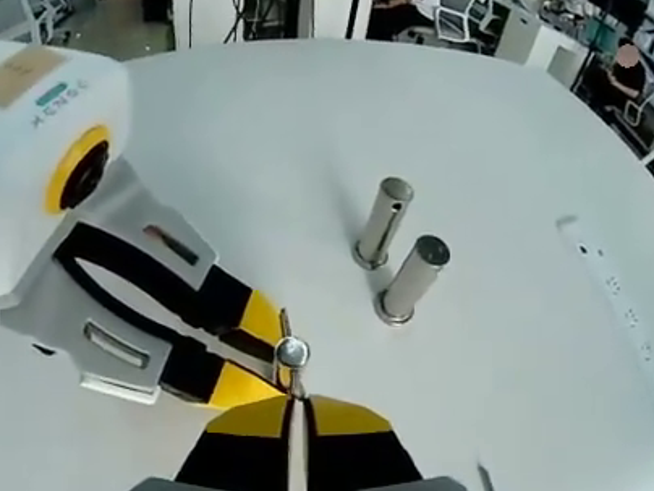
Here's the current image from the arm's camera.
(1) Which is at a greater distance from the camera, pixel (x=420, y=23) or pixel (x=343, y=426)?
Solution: Pixel (x=420, y=23).
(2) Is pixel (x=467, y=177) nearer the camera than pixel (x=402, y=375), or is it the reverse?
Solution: Pixel (x=402, y=375).
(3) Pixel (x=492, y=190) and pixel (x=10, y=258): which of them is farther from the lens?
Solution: Pixel (x=492, y=190).
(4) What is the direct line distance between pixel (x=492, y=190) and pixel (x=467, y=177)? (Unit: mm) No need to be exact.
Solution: About 30 mm.
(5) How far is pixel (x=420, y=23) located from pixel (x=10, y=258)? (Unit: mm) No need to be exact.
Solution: About 2505 mm.
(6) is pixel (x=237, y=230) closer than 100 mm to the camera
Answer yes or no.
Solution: No.
